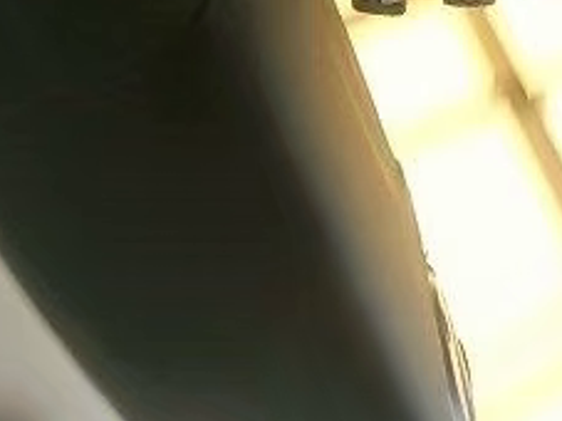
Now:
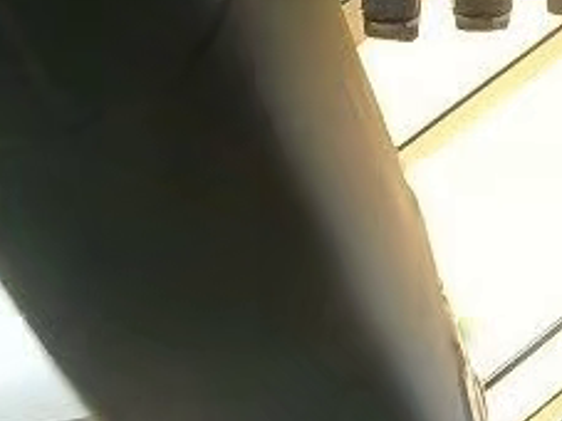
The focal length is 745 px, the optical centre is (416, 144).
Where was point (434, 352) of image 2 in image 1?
on the gripper
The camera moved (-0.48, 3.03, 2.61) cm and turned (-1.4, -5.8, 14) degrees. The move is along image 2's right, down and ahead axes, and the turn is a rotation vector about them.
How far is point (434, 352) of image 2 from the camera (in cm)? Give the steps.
Same point in image 1: it moves with the camera, so can't triangulate
Estimated depth ≈ 8.3 cm
